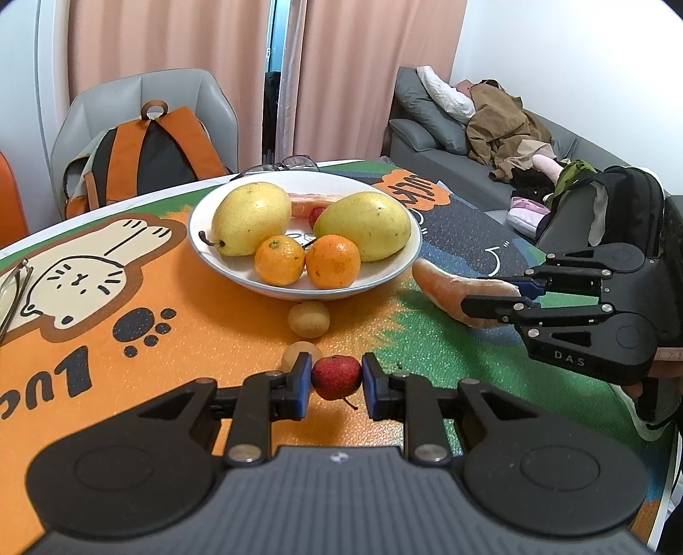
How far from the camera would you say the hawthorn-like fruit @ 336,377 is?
130mm, roughly.

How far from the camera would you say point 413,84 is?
1799mm, roughly.

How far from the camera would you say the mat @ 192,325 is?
215mm, roughly.

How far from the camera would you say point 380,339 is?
229mm, roughly.

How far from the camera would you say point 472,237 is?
372mm, roughly.

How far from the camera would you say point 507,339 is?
244mm, roughly.

